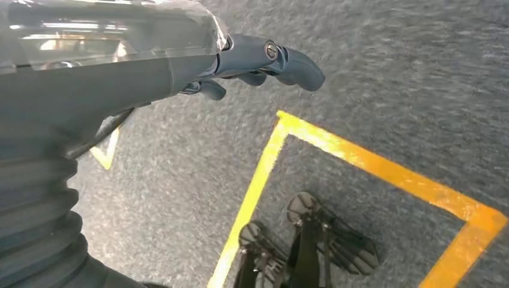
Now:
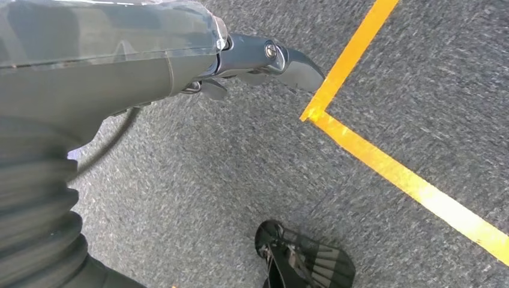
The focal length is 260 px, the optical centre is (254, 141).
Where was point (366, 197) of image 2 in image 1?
[398, 204]
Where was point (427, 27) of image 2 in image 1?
out of view
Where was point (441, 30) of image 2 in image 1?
out of view
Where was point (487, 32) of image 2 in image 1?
out of view
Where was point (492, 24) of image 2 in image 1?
out of view
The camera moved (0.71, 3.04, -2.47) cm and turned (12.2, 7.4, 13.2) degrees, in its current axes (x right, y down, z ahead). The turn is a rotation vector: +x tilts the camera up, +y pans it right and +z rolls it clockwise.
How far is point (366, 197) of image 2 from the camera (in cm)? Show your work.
In image 1: (398, 204)
Lens distortion: small
Corrected for the turn = (398, 204) rotated by (-12.2, -7.4, -13.2) degrees = (381, 228)
Parallax in y = 228 - 197 = 31 px
Pixels from centre = 228 - 141 = 87 px
Depth = (focal length × move down - pixels from centre × move ahead) / parallax = (260 × 3.04 - 87 × (-2.47)) / 31 = (790.4 - (-214.89)) / 31 = 1005.29 / 31 = 32.4 cm
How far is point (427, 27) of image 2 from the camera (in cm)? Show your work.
In image 1: out of view, so can't triangulate
Estimated depth ≈ 30.9 cm
